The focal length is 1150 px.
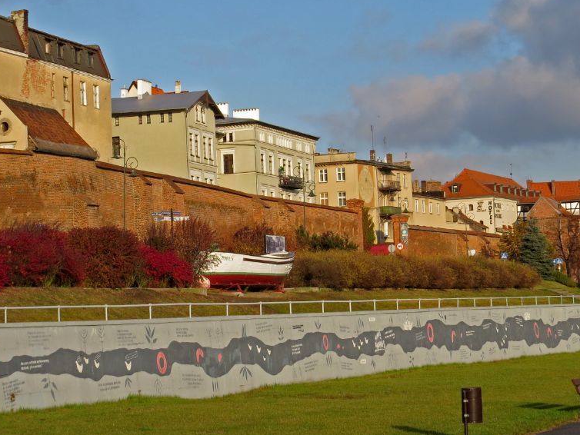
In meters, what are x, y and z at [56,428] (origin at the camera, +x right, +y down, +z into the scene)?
(-4.51, 4.08, 22.08)

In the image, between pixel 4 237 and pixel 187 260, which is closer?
pixel 4 237

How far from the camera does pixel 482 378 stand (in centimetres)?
3636

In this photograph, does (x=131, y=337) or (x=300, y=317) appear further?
(x=300, y=317)

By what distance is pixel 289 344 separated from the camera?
3459 cm

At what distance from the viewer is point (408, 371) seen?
40128mm

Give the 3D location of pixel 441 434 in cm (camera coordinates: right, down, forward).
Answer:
(280, 404, 2177)

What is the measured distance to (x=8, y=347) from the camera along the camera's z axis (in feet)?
80.7

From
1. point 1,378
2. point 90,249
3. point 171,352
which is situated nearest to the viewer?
point 1,378

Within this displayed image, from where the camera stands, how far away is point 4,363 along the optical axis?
79.9 feet

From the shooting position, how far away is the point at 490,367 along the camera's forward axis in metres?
42.2

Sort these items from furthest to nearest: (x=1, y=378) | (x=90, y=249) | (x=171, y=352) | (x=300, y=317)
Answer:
(x=90, y=249)
(x=300, y=317)
(x=171, y=352)
(x=1, y=378)

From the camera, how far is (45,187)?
49.8 m

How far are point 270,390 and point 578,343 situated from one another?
27017 mm

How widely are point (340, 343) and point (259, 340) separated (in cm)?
486

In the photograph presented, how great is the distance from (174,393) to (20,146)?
114ft

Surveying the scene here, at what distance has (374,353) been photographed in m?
39.1

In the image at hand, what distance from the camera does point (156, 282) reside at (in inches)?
1829

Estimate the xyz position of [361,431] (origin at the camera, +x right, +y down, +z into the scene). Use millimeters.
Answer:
(1348, 4087, 22233)

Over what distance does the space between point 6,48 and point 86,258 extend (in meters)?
26.1

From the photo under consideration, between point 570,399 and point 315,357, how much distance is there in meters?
9.11

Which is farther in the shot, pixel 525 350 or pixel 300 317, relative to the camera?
pixel 525 350

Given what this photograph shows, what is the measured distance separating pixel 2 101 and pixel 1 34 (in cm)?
511
